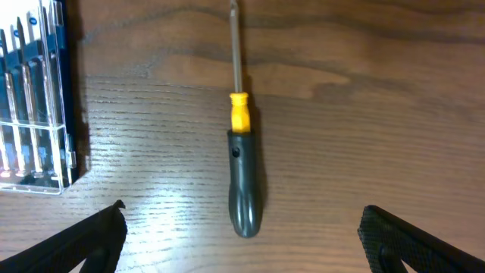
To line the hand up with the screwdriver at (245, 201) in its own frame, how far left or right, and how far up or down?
0.3cm to the right, then 3.4cm down.
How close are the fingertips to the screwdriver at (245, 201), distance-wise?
Roughly 6.5cm.
